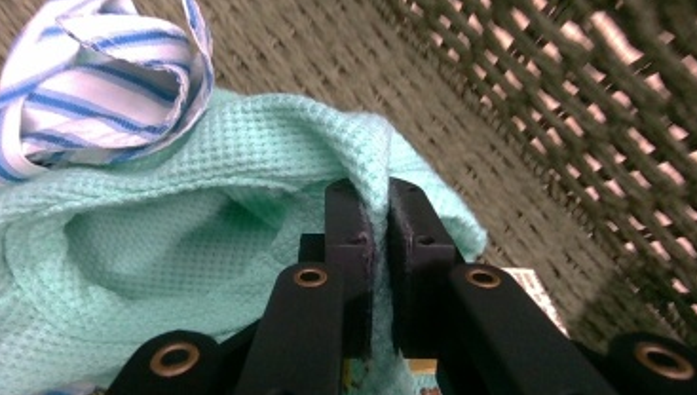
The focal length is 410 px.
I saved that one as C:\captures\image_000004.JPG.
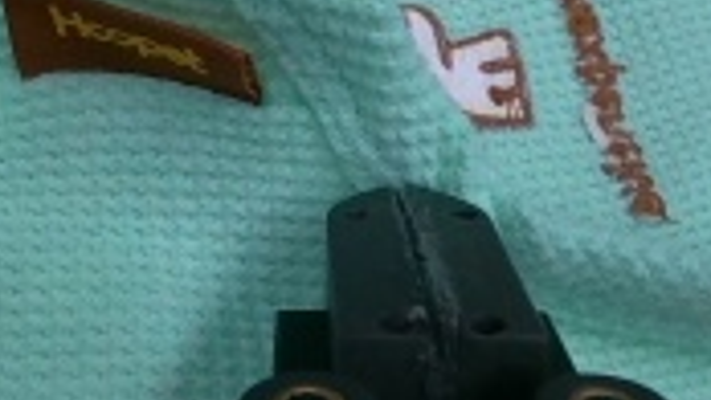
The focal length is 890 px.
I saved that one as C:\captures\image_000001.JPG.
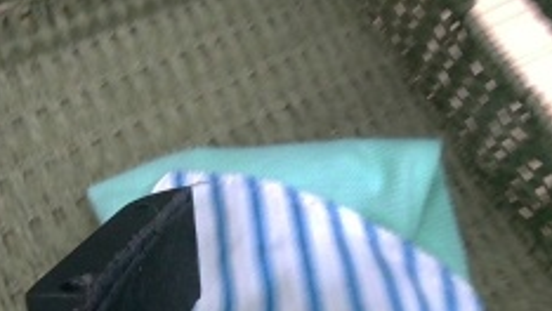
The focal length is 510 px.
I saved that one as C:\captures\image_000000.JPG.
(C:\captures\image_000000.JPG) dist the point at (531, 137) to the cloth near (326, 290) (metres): 0.094
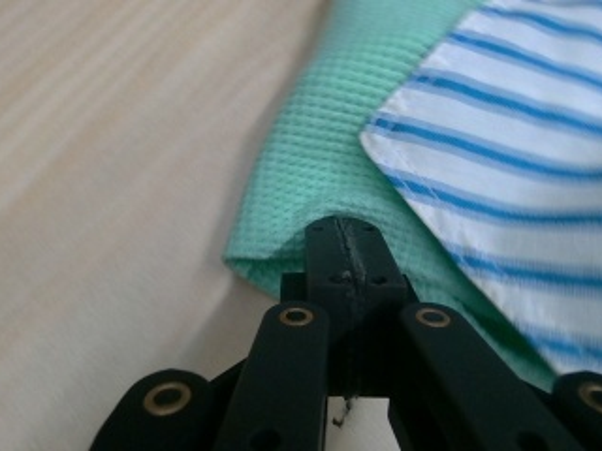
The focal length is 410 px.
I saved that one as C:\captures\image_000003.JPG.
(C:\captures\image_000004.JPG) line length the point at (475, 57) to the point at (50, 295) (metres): 0.163
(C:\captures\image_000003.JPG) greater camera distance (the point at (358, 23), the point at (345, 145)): point at (358, 23)
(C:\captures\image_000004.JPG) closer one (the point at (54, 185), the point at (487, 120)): point at (54, 185)
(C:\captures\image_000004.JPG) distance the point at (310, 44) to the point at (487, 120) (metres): 0.083
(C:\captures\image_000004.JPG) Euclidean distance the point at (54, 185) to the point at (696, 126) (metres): 0.168
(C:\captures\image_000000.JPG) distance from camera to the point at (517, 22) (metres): 0.272
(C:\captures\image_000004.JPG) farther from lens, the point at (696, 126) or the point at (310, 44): point at (310, 44)
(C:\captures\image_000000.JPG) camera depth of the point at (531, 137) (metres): 0.179
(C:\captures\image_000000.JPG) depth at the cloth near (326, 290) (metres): 0.165
